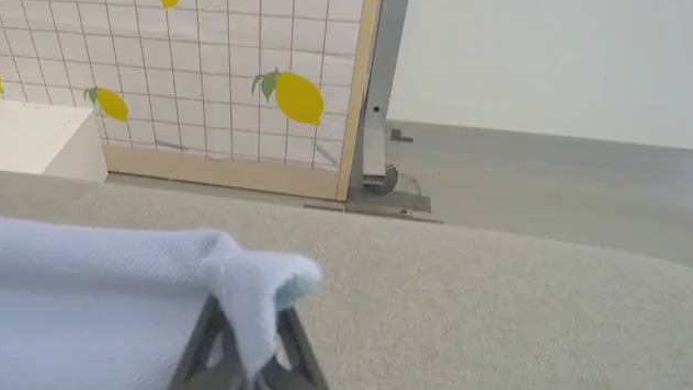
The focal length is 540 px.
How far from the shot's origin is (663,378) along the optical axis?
1.177 feet

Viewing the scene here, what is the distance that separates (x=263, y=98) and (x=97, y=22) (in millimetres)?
301

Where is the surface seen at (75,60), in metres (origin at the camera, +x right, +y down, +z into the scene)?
(-0.468, -0.239, 0.896)

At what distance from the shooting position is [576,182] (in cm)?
118.1

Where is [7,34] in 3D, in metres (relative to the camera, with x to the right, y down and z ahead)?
(-0.583, -0.286, 0.869)

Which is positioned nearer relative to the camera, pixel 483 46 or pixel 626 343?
pixel 626 343

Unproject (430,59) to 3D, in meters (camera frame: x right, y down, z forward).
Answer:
(0.145, -0.242, 1.063)

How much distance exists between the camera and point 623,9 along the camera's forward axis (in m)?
1.00

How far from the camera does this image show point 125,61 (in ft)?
2.94

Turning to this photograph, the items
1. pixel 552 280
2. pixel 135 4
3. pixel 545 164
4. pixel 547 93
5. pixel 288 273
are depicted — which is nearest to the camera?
pixel 288 273

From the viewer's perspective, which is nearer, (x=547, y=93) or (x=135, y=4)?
(x=135, y=4)

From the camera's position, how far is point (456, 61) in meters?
1.06

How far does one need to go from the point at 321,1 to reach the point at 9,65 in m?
0.57

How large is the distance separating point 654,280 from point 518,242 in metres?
0.10

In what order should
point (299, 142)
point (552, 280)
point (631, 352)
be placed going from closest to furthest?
point (631, 352), point (552, 280), point (299, 142)

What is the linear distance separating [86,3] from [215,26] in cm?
21.6

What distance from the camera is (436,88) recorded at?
1094mm

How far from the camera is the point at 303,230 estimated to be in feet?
1.41

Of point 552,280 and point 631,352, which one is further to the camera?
point 552,280

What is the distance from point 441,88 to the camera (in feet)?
3.59

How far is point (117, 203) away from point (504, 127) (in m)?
0.86

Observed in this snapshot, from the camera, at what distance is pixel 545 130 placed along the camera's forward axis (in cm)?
113.6

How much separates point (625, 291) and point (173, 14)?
0.72m
